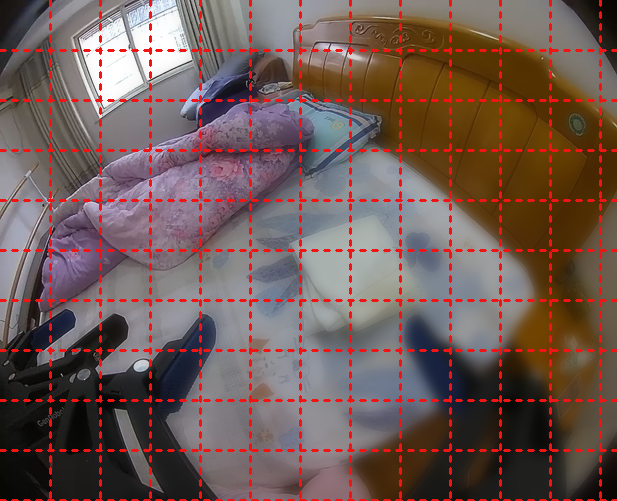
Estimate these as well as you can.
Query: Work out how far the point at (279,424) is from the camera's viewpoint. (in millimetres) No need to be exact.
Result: 428 mm.
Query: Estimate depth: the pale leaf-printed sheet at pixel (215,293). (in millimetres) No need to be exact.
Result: 641 mm.
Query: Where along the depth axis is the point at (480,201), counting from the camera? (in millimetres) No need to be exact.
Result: 605 mm.
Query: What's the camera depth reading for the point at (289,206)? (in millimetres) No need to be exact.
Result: 814 mm.
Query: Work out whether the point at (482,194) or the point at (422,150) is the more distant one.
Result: The point at (422,150).
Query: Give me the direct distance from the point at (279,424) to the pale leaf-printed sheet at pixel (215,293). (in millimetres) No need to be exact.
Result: 397 mm.
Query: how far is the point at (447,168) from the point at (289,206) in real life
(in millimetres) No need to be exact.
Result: 571 mm.
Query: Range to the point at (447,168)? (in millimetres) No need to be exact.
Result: 678 mm.
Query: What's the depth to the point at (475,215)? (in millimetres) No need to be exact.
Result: 642 mm.
